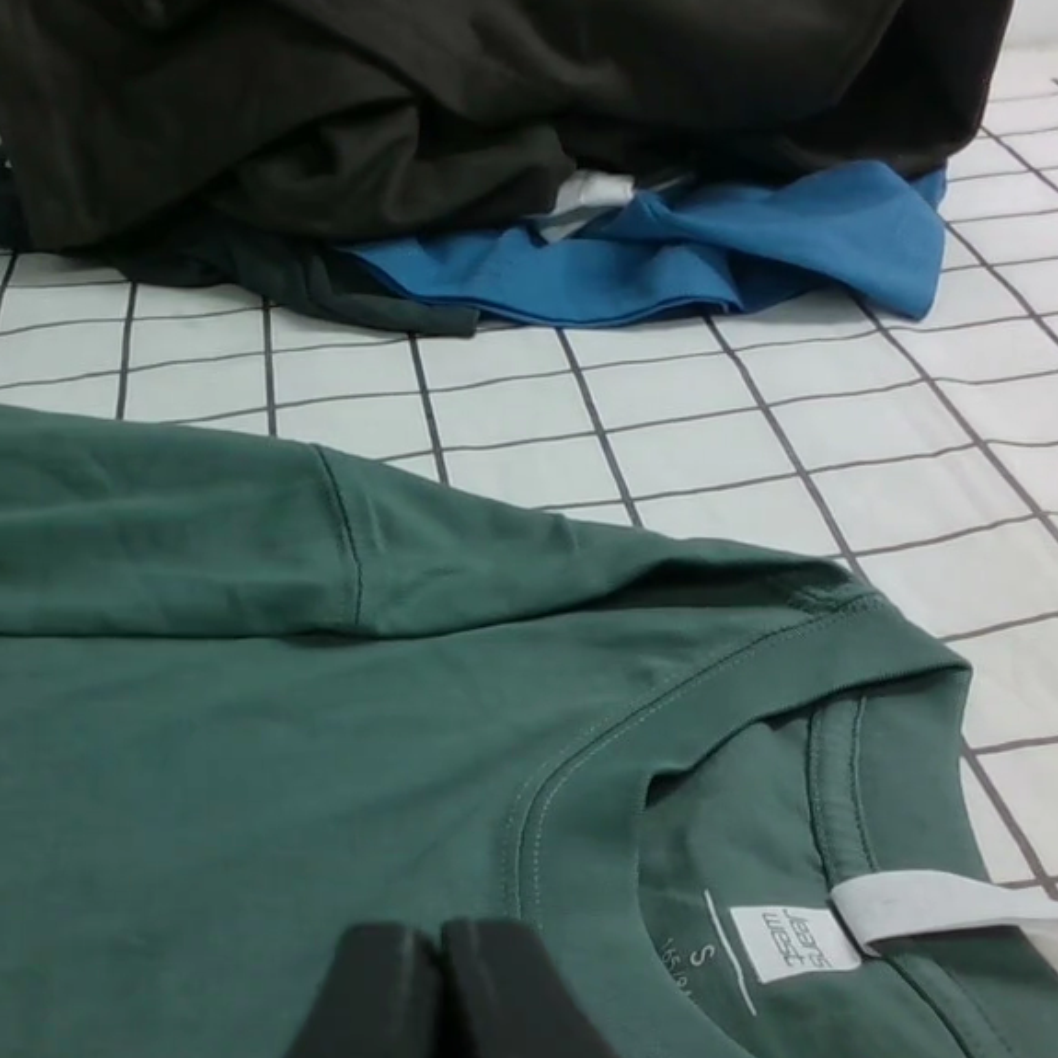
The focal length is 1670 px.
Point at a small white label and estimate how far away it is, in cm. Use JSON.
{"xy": [795, 943], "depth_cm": 32.2}
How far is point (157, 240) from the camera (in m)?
0.617
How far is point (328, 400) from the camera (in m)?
0.530
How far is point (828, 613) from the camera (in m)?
0.390
